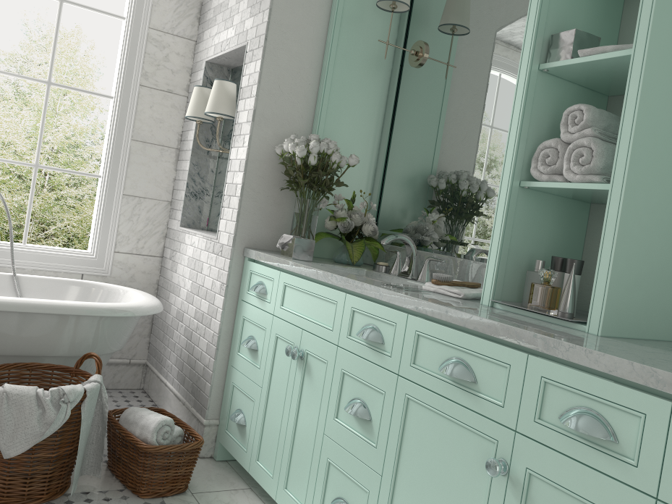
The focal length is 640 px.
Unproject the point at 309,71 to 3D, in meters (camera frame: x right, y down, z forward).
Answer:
(-0.15, -0.99, 3.49)

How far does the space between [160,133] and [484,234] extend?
7.99ft

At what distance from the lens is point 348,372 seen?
2455 mm

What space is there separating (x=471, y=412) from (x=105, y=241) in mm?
3070

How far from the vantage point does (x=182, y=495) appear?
2979 millimetres

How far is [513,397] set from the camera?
175cm

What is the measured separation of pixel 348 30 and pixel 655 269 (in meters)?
2.21

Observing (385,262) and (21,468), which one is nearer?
(21,468)

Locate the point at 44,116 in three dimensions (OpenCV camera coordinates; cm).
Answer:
(-181, -84, 397)

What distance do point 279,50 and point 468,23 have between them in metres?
0.99

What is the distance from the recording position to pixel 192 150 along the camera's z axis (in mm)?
4158

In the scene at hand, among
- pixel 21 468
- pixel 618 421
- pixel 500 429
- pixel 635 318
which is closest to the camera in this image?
pixel 618 421

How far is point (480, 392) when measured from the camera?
6.12ft

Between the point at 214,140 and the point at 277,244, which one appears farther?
the point at 214,140

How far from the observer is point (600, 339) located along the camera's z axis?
5.84ft

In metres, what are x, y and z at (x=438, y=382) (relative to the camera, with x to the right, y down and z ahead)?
(0.32, 0.41, 2.01)

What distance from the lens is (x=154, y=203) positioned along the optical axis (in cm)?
435

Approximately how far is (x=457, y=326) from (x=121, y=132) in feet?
9.78

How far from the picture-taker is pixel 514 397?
1748 mm

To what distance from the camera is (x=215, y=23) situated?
407 cm

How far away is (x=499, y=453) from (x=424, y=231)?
1.65 metres

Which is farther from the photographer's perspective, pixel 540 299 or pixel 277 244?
pixel 540 299

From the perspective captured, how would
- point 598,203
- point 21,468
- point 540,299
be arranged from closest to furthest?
point 598,203 < point 21,468 < point 540,299
